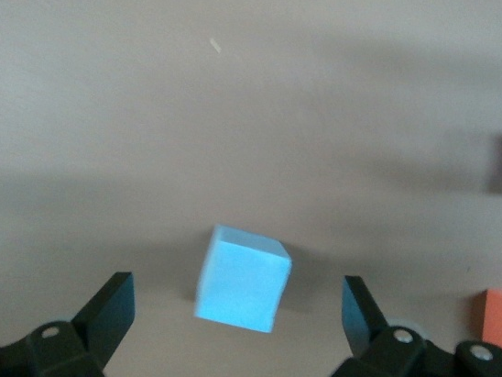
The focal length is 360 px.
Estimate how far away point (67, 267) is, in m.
0.299
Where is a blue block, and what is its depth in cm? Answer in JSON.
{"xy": [246, 267], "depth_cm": 26.0}
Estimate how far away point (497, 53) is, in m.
0.340
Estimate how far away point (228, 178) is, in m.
0.313
